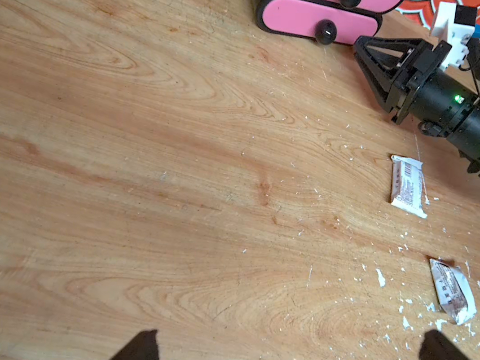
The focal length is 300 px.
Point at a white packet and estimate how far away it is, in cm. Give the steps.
Position in the image: (408, 178)
Edge pixels: (408, 212), (409, 158)
Span in pixels = √((409 − 408)² + (212 − 158)²) = 54 px
Real span ≈ 7.7 cm
Distance from the camera = focal length × real span ÷ span in pixels = 300 × 7.7 ÷ 54 = 42.8 cm
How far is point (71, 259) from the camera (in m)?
0.240
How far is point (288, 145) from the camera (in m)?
0.363
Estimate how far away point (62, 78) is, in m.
0.285
